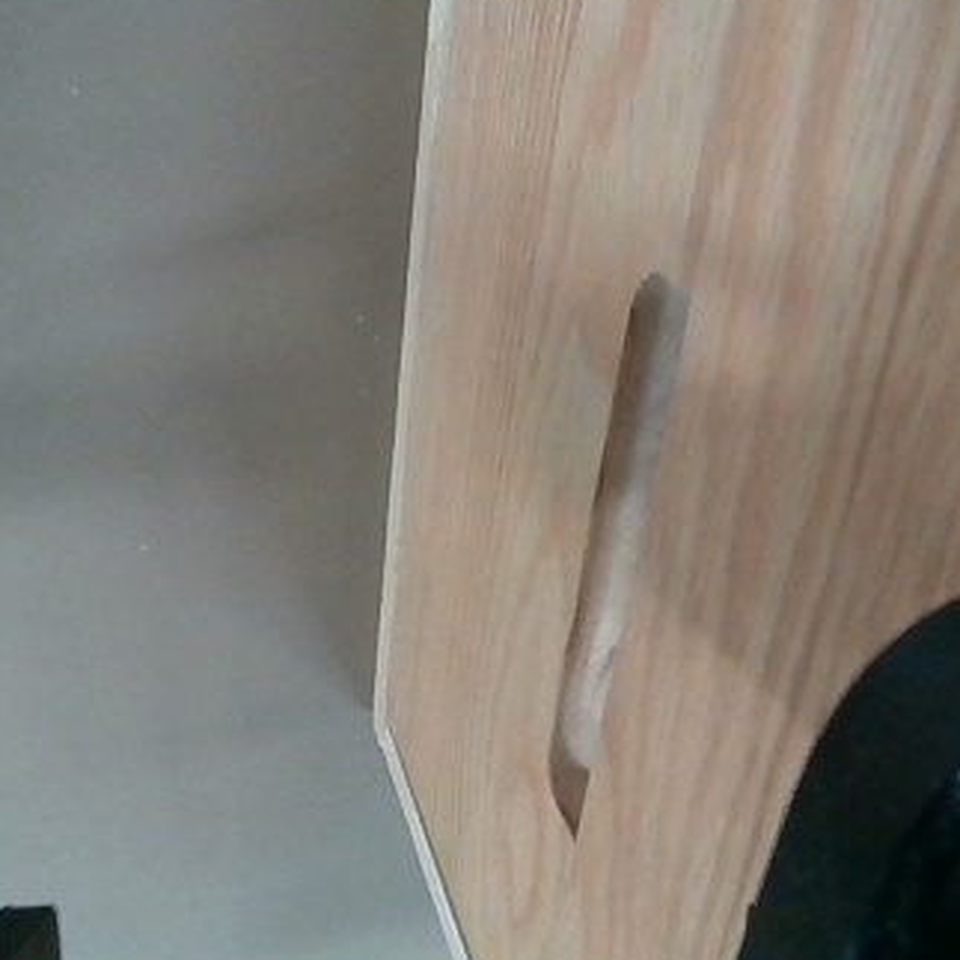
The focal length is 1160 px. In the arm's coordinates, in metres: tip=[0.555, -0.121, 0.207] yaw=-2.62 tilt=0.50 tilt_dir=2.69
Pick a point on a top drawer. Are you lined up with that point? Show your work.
Top drawer: at (946, 209)
Going straight down, the gripper lands at: (215, 307)
Gap right in the image ≈ 0.067 m
Gap up in the image ≈ 0.089 m
Image right, in the arm's axes = (cos(yaw), sin(yaw)) = (cos(-2.62), sin(-2.62)) = (-0.867, -0.498)
Image up, in the arm's axes = (-sin(yaw), cos(yaw)) = (0.498, -0.867)
Move = gap right * image right + gap up * image up = 0.067 * (-0.867, -0.498) + 0.089 * (0.498, -0.867) = (-0.014, -0.111) m
New position = tip + move = (0.555, -0.121) + (-0.014, -0.111) = (0.541, -0.232) m
Distance to move = sqrt((-0.014)^2 + (-0.111)^2) = 0.112 m
Lined up (within 0.02 m)? 0.112 >= 0.02, so no
